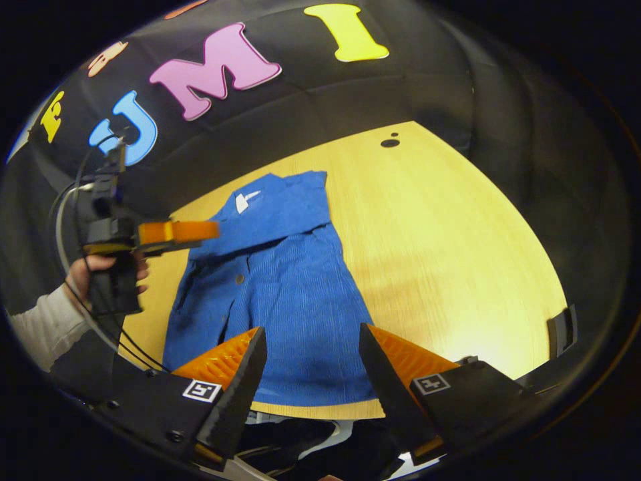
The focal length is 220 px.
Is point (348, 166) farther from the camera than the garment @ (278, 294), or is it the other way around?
Point (348, 166).

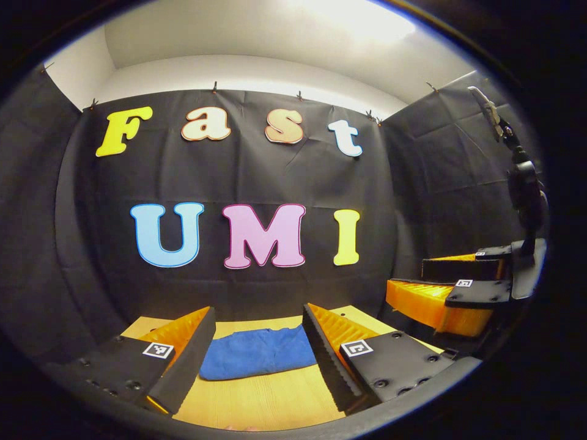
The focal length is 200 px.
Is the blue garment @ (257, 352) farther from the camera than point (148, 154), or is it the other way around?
Point (148, 154).

